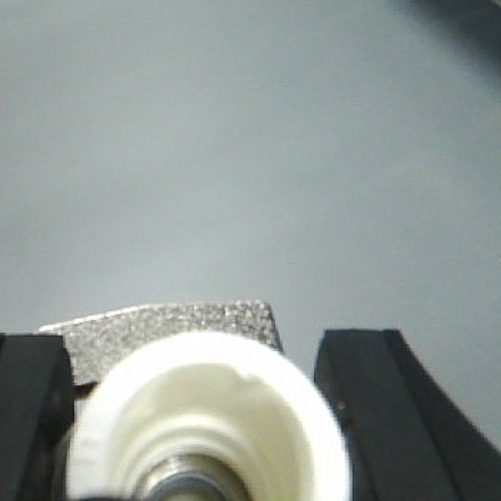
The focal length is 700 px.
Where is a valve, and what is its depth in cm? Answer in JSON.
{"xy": [213, 436], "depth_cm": 11.4}
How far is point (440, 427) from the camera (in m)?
0.093
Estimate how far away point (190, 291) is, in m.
1.367
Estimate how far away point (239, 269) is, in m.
1.388
